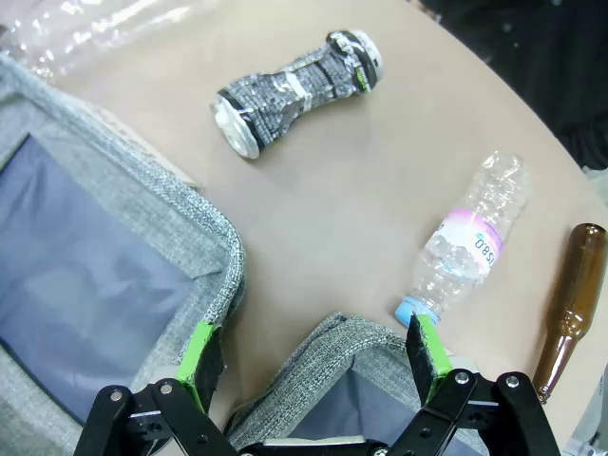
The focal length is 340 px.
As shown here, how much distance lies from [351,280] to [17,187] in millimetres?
301

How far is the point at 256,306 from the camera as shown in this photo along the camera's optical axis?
253 mm

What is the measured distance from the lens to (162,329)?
234 millimetres

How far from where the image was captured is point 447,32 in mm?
317

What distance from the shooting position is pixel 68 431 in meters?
0.194

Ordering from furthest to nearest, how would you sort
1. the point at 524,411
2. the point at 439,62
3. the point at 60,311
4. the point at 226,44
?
the point at 439,62
the point at 226,44
the point at 60,311
the point at 524,411

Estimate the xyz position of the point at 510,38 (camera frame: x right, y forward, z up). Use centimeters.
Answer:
(29.6, 37.8, 28.2)

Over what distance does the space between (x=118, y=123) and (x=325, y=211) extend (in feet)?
0.624

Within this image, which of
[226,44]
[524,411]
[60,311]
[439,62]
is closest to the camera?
[524,411]

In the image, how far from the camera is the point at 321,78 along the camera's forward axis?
0.786 feet

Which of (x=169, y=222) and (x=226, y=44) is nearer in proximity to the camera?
(x=169, y=222)

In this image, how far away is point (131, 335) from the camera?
0.231 metres

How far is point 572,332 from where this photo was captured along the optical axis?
0.254 meters

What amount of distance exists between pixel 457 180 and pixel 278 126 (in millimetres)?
168

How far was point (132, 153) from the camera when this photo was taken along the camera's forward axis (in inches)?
6.69

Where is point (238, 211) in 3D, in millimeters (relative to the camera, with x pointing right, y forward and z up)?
(-50, 260, 18)

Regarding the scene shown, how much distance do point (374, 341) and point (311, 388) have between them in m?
0.043

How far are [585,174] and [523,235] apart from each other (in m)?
0.155

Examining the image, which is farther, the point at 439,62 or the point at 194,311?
the point at 439,62

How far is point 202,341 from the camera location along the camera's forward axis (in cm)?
11.9

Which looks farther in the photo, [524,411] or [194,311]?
[194,311]

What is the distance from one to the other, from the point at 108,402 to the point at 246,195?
0.199m

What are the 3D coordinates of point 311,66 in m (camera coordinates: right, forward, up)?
(0.005, 0.237, 0.126)
